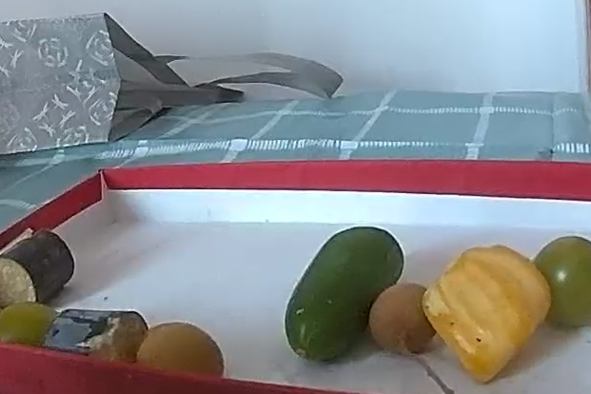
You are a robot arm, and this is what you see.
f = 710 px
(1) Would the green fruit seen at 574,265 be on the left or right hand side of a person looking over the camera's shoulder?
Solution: right
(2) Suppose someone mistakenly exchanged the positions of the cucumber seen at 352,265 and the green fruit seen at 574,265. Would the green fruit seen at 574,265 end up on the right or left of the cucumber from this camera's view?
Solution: left
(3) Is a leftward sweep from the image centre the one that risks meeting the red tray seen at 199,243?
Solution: yes
